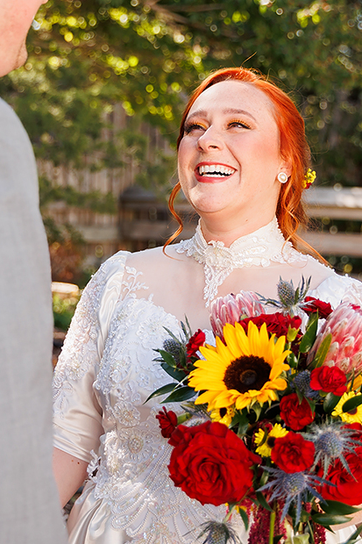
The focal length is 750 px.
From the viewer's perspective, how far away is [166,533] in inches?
69.9

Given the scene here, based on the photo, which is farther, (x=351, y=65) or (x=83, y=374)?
(x=351, y=65)

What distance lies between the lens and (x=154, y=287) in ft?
6.72

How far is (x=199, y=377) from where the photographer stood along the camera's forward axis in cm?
125

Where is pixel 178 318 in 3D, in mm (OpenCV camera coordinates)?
(-7, 120, 1971)

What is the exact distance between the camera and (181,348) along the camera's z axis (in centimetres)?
141

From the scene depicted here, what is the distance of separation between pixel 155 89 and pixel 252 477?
6459 millimetres

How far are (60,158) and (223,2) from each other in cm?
197

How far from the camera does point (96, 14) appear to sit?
6.47 meters

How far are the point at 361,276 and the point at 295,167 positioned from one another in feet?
26.8

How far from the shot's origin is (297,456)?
3.75ft

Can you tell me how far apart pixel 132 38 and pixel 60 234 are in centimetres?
221

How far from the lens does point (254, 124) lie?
2.04 metres

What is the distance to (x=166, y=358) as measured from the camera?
4.49 feet

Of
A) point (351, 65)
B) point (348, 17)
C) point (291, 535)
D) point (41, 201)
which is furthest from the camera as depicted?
point (351, 65)

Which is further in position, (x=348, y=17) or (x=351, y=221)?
(x=351, y=221)

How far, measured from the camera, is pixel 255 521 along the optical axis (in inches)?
48.6

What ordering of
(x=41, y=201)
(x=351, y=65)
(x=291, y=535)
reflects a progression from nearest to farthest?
(x=291, y=535) < (x=41, y=201) < (x=351, y=65)

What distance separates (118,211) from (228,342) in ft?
32.6

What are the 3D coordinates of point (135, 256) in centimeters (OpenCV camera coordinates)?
(-13, -4, 213)

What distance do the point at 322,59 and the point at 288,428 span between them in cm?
587

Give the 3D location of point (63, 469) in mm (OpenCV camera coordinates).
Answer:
(-305, 512, 1973)
